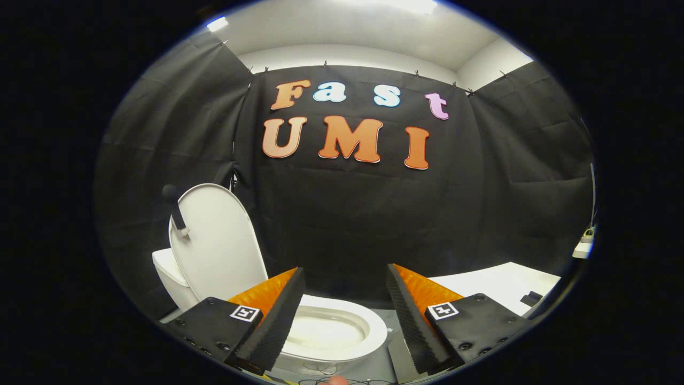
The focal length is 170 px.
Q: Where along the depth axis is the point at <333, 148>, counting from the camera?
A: ~105.5 centimeters.
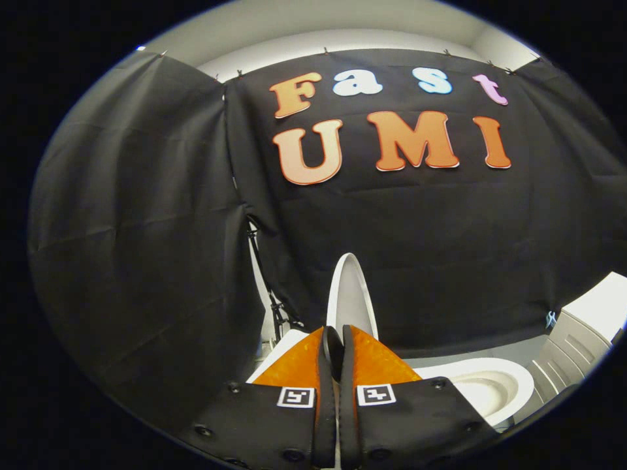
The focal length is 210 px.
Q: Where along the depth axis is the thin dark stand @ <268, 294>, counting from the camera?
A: ~127.1 centimeters.
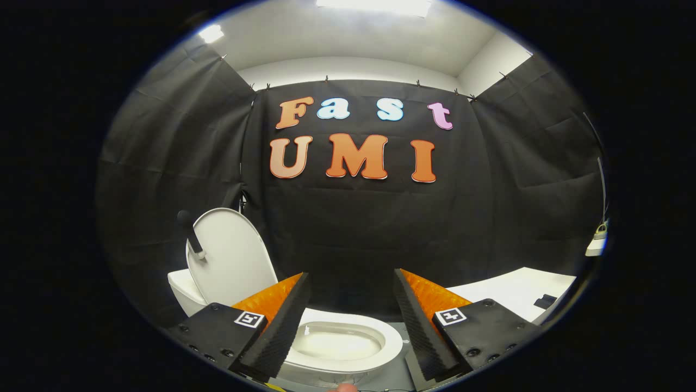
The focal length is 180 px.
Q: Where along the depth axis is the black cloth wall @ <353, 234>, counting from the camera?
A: ~113.3 centimeters.
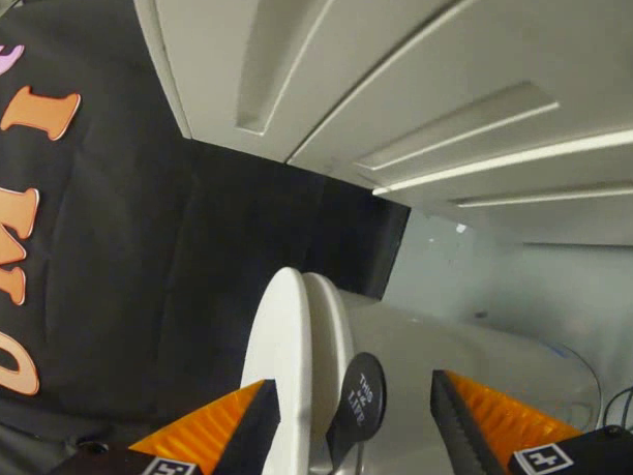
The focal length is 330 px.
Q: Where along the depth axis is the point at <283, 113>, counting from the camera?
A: ~30.0 centimeters.
